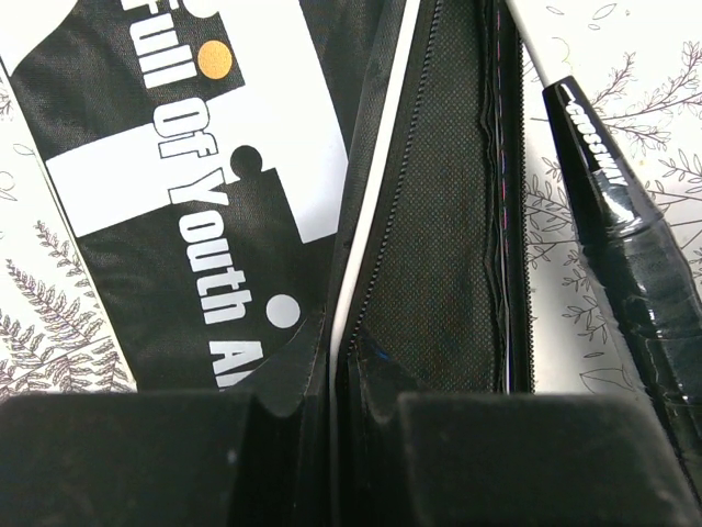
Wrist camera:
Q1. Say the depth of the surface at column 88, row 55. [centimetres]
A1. ~15.7 cm

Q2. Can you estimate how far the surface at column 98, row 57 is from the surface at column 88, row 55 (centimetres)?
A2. ~0.4 cm

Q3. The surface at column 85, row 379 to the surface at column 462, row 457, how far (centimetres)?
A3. ~18.3 cm

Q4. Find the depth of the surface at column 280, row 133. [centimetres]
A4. ~16.1 cm

